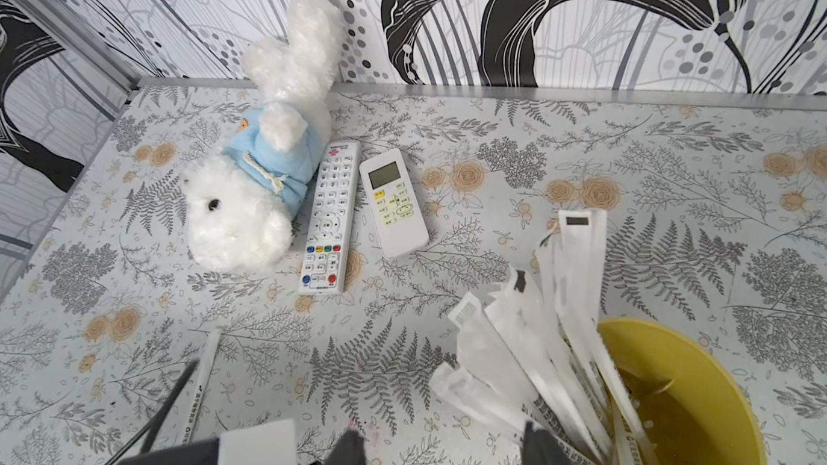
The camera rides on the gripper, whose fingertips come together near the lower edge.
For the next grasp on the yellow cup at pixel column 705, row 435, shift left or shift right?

Right.

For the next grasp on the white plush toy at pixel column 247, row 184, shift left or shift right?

Left.

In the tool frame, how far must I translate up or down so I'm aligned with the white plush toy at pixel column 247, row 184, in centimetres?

It's 6.7 cm down.

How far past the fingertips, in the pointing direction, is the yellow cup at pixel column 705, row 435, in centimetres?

Something like 9.8 cm.

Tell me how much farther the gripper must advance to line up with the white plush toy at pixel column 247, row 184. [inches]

12.8 in.

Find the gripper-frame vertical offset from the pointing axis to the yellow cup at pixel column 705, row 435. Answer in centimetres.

Go 12.1 cm down.

